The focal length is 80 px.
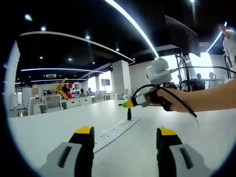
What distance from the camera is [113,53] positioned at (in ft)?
12.55

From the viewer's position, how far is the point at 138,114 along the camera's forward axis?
35.1 centimetres

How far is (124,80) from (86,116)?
398.0cm

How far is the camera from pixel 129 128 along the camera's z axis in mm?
224

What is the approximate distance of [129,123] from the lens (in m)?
0.26

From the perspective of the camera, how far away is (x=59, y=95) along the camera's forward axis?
1.37 m

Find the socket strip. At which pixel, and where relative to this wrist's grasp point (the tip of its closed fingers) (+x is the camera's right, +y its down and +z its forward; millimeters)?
(116, 131), offset (-20, 72, 88)

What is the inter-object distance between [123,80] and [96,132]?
4.13 metres

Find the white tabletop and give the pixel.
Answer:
(48, 129)

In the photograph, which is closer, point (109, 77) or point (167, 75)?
point (167, 75)

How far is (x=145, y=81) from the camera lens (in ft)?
16.45

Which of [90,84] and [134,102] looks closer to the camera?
[134,102]

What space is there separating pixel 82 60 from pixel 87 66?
38.94 inches

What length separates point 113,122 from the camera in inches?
11.30

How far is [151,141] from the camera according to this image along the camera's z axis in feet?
0.47

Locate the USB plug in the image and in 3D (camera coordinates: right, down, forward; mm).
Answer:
(129,114), at (22, 91, 280)

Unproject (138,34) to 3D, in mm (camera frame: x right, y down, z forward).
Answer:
(579, -2165, 2401)

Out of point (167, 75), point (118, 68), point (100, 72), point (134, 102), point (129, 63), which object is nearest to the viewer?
point (167, 75)

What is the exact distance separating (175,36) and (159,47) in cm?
333.0

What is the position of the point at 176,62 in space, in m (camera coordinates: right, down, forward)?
(2.952, -1.583, 3.471)
